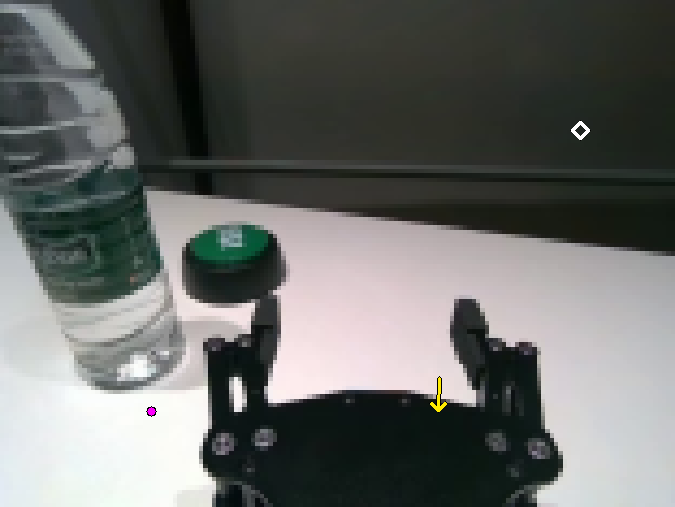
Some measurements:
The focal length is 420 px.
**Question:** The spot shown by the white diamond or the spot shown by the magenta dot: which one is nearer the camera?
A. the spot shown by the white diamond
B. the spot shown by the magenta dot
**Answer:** B. the spot shown by the magenta dot

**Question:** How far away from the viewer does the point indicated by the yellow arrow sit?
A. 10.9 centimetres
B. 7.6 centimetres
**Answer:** A. 10.9 centimetres

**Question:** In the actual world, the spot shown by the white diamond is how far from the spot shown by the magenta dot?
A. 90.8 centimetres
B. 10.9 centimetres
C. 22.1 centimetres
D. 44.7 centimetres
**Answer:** A. 90.8 centimetres

